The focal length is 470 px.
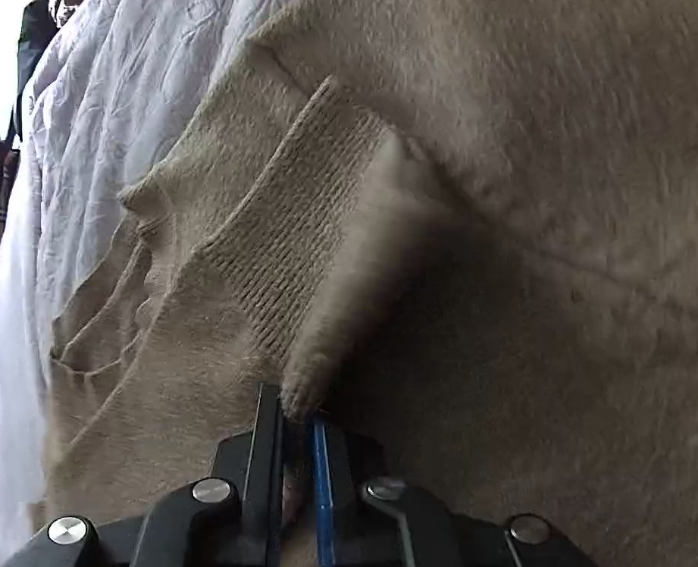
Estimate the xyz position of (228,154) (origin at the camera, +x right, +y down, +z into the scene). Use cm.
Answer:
(-4.0, -4.4, 15.0)

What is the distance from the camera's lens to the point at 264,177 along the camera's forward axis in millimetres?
129

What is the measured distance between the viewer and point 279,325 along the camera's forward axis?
4.90 inches

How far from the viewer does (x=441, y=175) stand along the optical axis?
0.095 m

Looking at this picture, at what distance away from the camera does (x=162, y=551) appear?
0.186 ft

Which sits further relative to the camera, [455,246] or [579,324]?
[455,246]

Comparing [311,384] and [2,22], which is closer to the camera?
[311,384]

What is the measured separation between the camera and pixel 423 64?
100 millimetres

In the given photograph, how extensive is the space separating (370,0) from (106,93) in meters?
0.225

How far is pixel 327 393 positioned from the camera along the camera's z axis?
0.350 ft

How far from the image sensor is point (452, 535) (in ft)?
0.209

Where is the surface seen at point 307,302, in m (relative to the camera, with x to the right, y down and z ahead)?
(-0.010, 0.005, 0.117)

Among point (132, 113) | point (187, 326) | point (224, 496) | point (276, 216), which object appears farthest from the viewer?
point (132, 113)

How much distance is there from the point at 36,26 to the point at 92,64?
0.541 m

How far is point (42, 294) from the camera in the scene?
0.324 m

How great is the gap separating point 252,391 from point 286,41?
10.8 cm

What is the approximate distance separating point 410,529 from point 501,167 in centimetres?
6.6
